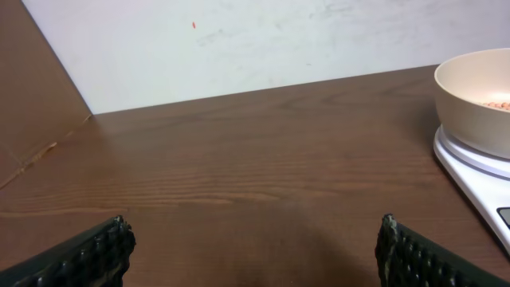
To aim at the bowl located at (x=472, y=76), where should the TCP go, across and up or down?
270 millimetres right and 7 millimetres up.
What distance lies between the scale located at (x=479, y=171) and the tips of the gripper?
Approx. 286 millimetres.
